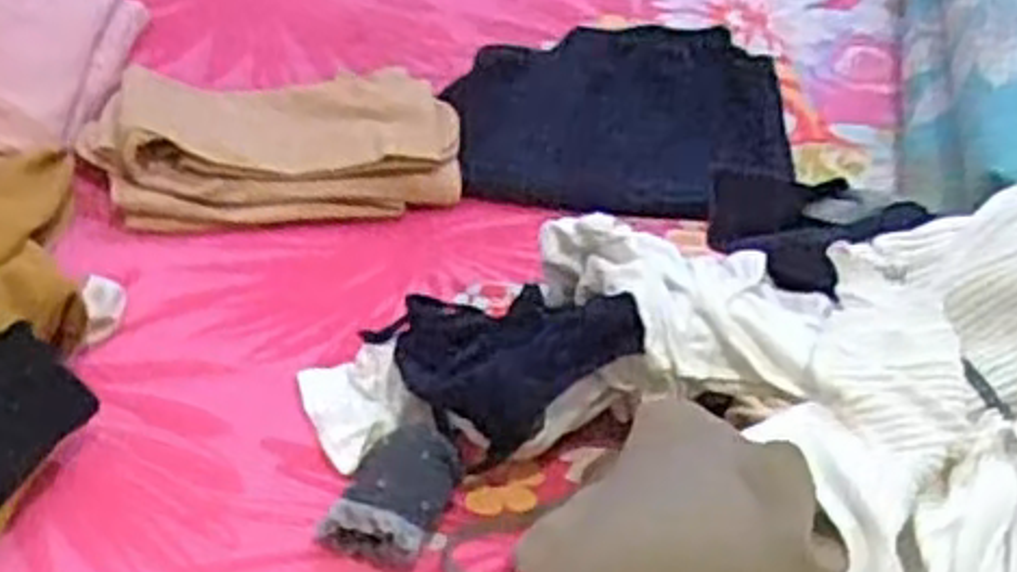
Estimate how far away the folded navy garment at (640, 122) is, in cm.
103.0
